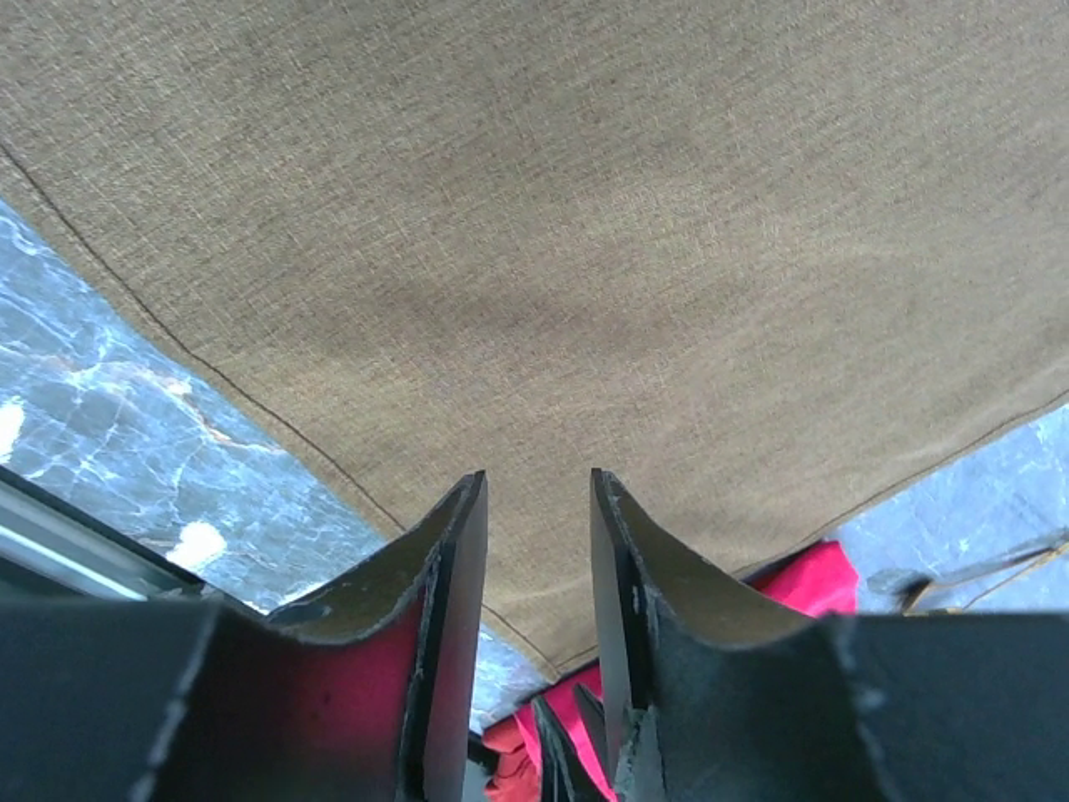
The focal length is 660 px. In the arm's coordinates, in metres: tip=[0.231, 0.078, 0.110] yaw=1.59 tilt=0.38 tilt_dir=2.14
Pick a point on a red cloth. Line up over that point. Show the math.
Red cloth: at (814, 583)
Spot straight below the gripper: (442, 277)
Offset right in the image ≈ 0.218 m
Offset up in the image ≈ -0.257 m
Image right, in the arm's axes = (cos(yaw), sin(yaw)) = (cos(1.59), sin(1.59)) = (-0.019, 1.000)
Image up, in the arm's axes = (-sin(yaw), cos(yaw)) = (-1.000, -0.019)
Move = offset right * image right + offset up * image up = 0.218 * (-0.019, 1.000) + (-0.257) * (-1.000, -0.019) = (0.253, 0.223) m
Goal = tip + move = (0.231, 0.078) + (0.253, 0.223) = (0.484, 0.301) m
Distance to move = sqrt(0.253^2 + 0.223^2) = 0.337 m
Lined up already (within 0.02 m)? 0.337 >= 0.02, so no
